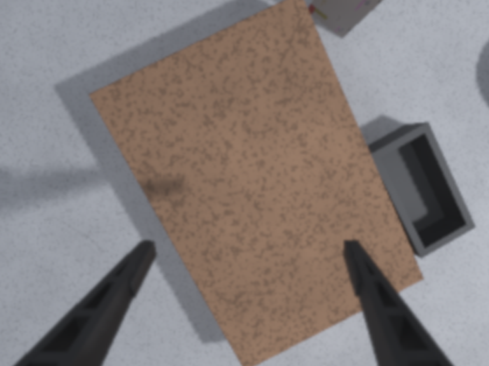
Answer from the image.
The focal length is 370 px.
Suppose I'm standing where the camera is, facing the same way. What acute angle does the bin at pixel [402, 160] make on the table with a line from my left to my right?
roughly 61°
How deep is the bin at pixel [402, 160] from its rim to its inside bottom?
roughly 29 millimeters
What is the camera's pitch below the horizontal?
roughly 83°
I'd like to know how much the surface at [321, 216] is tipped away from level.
roughly 0°
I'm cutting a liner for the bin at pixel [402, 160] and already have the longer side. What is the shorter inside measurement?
roughly 35 millimeters
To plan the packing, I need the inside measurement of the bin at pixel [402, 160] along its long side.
roughly 75 millimeters
